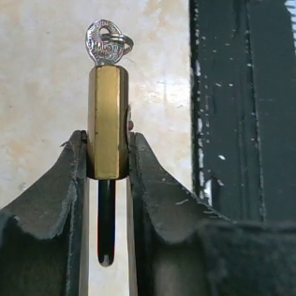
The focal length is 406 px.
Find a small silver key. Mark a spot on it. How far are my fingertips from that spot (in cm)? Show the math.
Where the fingertips would meet: pixel (109, 143), depth ≈ 14.9 cm
Small silver key: pixel (105, 45), depth ≈ 12.9 cm
Forward = object depth - fingertip depth = 12.9 - 14.9 = -2.0 cm
Right of the fingertips ≈ -0.1 cm
Down from the fingertips ≈ -3.4 cm
Distance = √(forward² + right² + down²) = √((-2.0)² + (-0.1)² + (-3.4)²) = 3.9 cm
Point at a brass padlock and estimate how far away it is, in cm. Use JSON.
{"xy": [107, 122], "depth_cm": 11.4}
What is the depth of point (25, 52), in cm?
43.0
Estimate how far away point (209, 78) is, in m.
0.437
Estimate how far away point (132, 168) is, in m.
0.110
